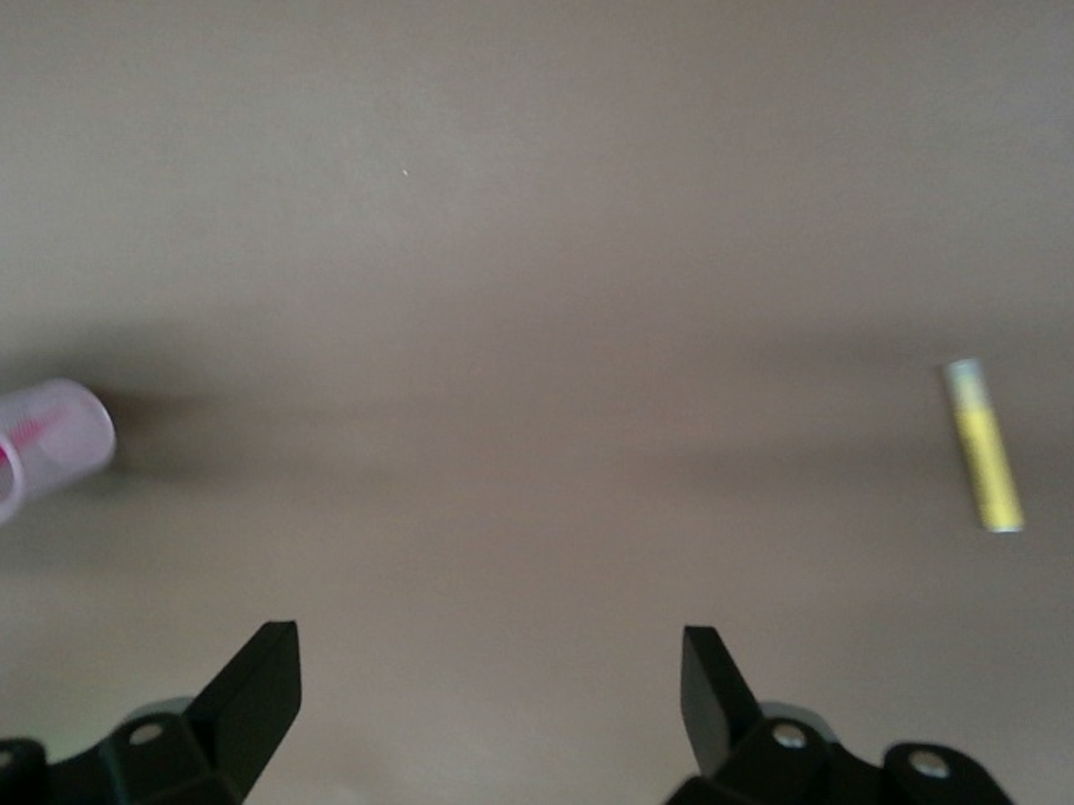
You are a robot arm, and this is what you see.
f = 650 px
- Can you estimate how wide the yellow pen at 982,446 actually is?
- 3 cm
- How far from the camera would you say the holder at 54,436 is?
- 50 cm
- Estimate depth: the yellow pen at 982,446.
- 45 cm
